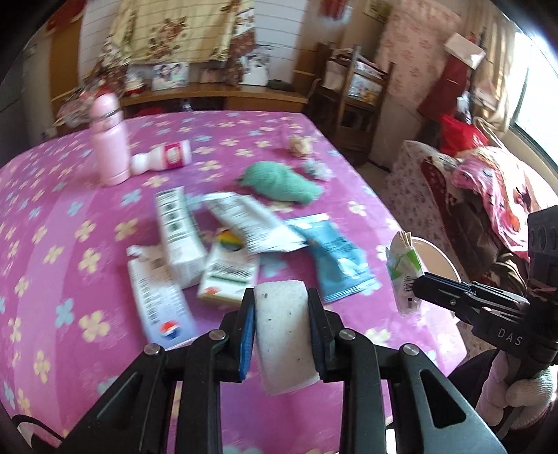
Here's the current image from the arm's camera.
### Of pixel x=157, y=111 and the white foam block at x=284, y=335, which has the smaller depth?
white foam block at x=284, y=335

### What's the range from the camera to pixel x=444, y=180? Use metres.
0.644

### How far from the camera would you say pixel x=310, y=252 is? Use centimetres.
28.6

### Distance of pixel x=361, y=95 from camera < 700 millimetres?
no

